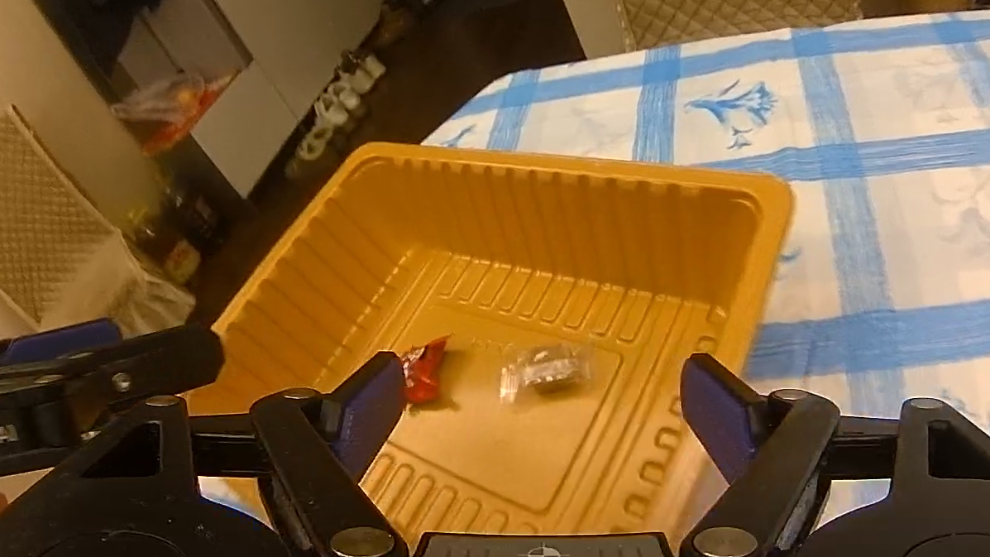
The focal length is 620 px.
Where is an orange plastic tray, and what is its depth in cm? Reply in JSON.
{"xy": [561, 173], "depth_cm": 29.6}
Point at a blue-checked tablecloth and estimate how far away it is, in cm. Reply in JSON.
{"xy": [958, 223], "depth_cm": 26.1}
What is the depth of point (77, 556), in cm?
4.3
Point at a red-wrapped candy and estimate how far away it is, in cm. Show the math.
Location: (424, 372)
Edge pixels: (425, 344), (425, 405)
Span in the image = 405 - 344 = 61 px
True span ≈ 3.1 cm
Depth = focal length * true span / span in the image = 620 * 3.1 / 61 = 31.5 cm
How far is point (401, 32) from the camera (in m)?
2.609
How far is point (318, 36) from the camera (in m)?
2.294
